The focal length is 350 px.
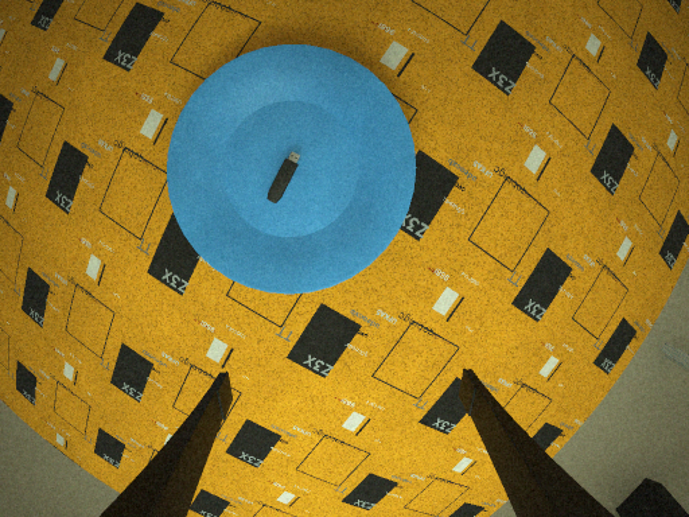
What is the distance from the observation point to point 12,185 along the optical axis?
0.268 meters

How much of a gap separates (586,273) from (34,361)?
0.654m

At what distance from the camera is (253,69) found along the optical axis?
240 mm

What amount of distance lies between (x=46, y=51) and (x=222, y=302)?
342 millimetres

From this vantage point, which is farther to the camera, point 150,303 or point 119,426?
point 119,426

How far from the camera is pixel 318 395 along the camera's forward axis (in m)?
0.323

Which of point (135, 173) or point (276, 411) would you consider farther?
point (276, 411)

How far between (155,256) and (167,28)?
0.688 ft

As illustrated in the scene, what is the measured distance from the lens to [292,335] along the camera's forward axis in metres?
0.308

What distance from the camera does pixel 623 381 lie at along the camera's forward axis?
128.5cm

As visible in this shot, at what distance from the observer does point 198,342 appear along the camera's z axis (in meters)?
0.309

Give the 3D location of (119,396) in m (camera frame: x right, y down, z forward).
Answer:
(-0.257, 0.157, 0.325)

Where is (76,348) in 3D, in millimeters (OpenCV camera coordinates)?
(-304, 101, 311)

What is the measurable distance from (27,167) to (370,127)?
36.3 centimetres

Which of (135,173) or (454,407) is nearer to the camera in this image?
(135,173)

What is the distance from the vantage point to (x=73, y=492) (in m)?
1.435

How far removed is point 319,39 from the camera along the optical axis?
252 mm
